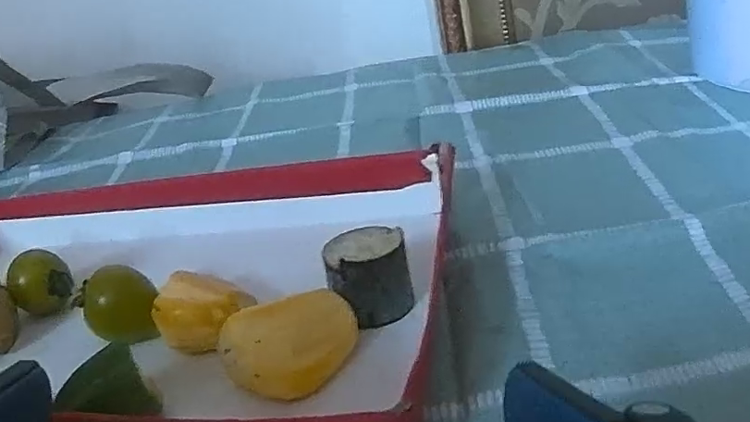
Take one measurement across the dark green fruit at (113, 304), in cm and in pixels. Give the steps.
Physical size ≈ 3.2 cm
Edges: (81, 305), (153, 303)
Apparent size = √((153 - 81)² + (305 - 303)²) = 72 px
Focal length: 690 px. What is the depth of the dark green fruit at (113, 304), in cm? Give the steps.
Depth = focal length · physical size / apparent size = 690 · 3.2 / 72 = 30.7 cm
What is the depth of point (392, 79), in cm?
60.7
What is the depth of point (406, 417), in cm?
18.8
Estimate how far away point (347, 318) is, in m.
0.26
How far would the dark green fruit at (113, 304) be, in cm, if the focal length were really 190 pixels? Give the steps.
Depth = focal length · physical size / apparent size = 190 · 3.2 / 72 = 8.4 cm
